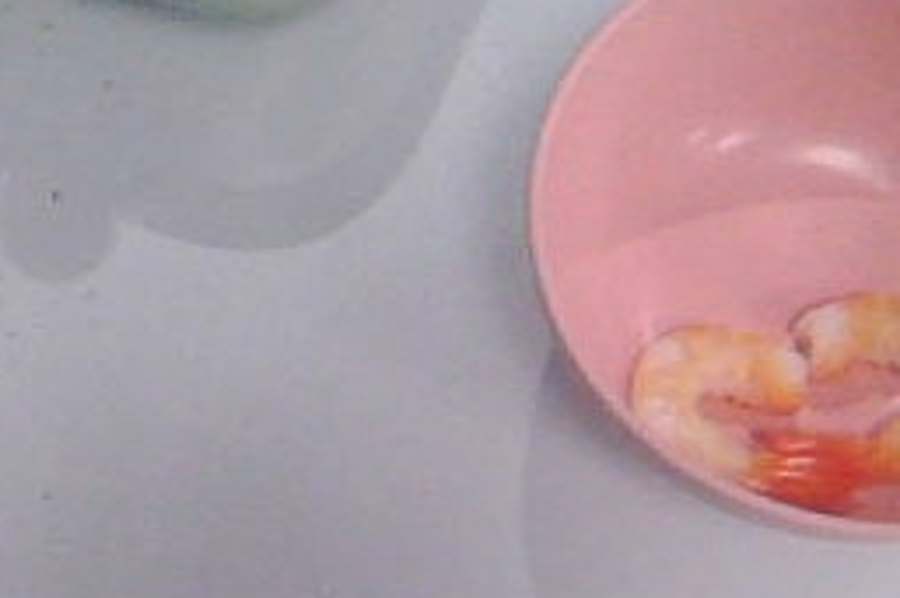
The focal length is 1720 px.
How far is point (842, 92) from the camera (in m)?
0.396
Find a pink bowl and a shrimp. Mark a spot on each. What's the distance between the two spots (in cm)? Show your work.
Pink bowl: pixel (828, 117), depth ≈ 40.0 cm
Shrimp: pixel (712, 372), depth ≈ 38.3 cm
Gap across the image ≈ 6.7 cm
Depth gap = 40.0 - 38.3 = 1.7 cm
Straight-line distance = √(gap across the image² + depth gap²) = √(6.7² + 1.7²) = 6.9 cm
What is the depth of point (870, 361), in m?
0.387
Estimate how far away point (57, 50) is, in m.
0.436
